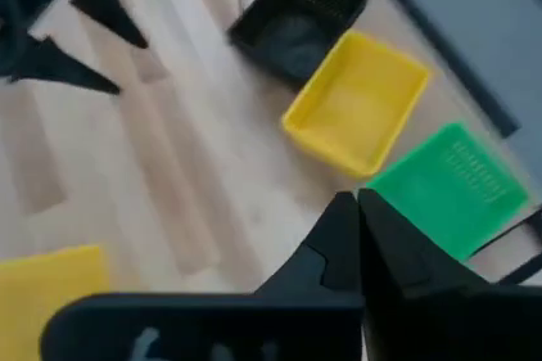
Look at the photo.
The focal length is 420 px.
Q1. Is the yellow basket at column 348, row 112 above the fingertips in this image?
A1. Yes.

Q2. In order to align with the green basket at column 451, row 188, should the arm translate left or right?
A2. To line up with the green basket at column 451, row 188, the gripper must shift right.

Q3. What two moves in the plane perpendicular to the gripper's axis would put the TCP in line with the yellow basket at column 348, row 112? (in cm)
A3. To line the gripper up with the yellow basket at column 348, row 112 in its own frame, it should move 3.8 centimetres to the right and 9.8 centimetres down.

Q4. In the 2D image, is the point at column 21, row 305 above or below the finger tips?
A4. The point at column 21, row 305 appears below the finger tips in the 2D image.

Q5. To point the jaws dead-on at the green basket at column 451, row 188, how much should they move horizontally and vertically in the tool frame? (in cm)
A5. The alignment correction needed for the green basket at column 451, row 188 in gripper coordinates is 15.1 centimetres to the right and 16.4 centimetres down.

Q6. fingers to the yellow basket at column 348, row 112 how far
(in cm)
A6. The distance from the fingertips to the yellow basket at column 348, row 112 is 42.2 centimetres.

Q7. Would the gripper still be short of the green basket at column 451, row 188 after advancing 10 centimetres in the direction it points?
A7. yes

